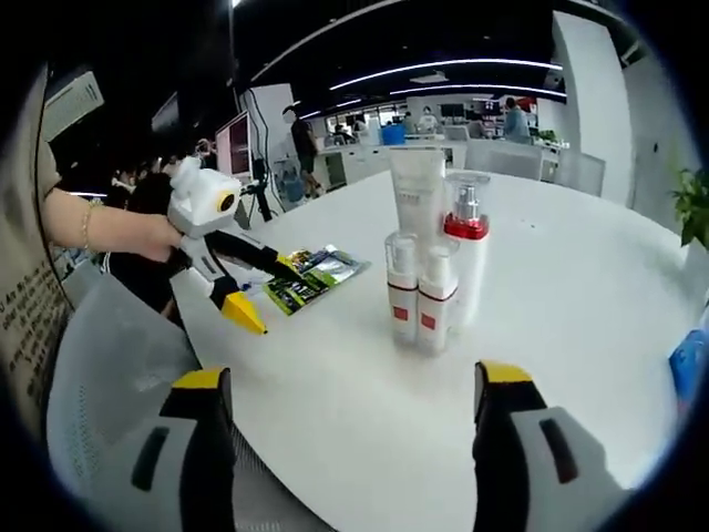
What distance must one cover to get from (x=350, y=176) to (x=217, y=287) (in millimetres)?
3106

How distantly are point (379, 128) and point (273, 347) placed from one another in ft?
10.08

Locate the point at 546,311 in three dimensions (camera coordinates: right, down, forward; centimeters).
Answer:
(24.9, 6.0, 21.7)

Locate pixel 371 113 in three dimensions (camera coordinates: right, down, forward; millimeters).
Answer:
(437, -3511, 4567)

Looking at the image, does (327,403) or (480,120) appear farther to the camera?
(480,120)

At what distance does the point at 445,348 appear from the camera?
0.22 metres

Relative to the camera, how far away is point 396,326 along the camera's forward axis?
22.3 cm

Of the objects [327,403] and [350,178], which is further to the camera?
[350,178]

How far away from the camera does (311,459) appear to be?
0.14 metres

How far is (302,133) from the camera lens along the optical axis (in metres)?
3.25

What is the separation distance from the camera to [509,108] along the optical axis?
8.395ft

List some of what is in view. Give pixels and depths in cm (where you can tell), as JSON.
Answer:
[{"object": "sachets", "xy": [312, 275], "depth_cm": 38.4}, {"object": "pump bottle", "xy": [466, 249], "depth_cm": 17.7}, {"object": "grey chair", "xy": [99, 377]}, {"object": "tube", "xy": [419, 191], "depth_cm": 19.3}]

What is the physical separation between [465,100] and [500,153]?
455.8cm

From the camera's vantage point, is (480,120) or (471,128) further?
(480,120)

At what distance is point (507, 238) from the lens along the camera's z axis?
37.8 cm

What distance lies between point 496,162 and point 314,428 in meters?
1.22

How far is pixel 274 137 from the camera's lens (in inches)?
145.57

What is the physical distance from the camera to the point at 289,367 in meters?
0.23
